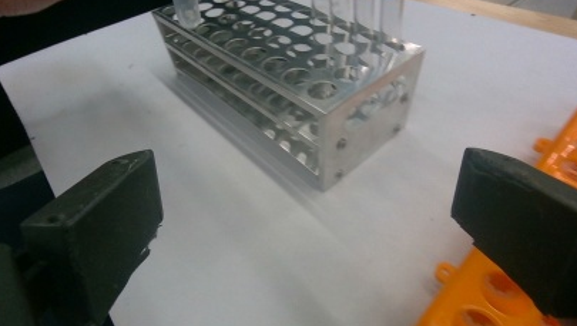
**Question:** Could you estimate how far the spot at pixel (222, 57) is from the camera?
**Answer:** 24 cm

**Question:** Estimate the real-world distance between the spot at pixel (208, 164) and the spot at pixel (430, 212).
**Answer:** 17 cm

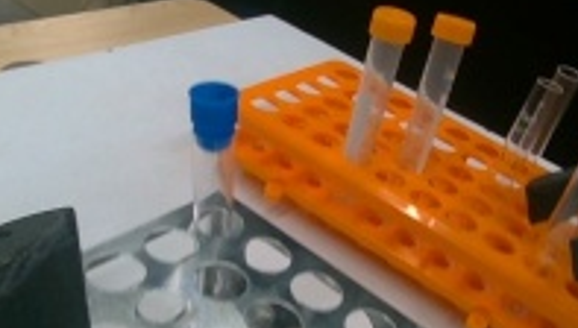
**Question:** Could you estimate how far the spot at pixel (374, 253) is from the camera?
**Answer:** 36 cm

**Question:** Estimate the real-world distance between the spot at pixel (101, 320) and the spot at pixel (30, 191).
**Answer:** 18 cm

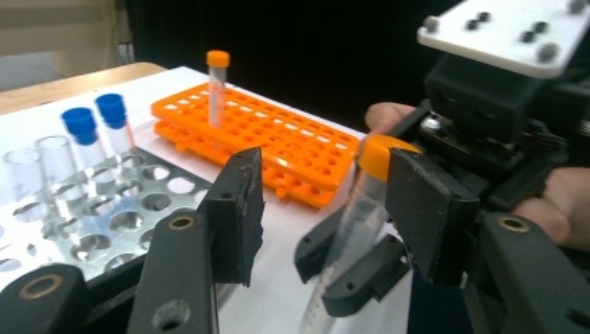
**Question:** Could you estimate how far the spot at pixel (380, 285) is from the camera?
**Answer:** 12 cm

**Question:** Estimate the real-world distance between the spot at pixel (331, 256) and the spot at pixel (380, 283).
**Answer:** 2 cm

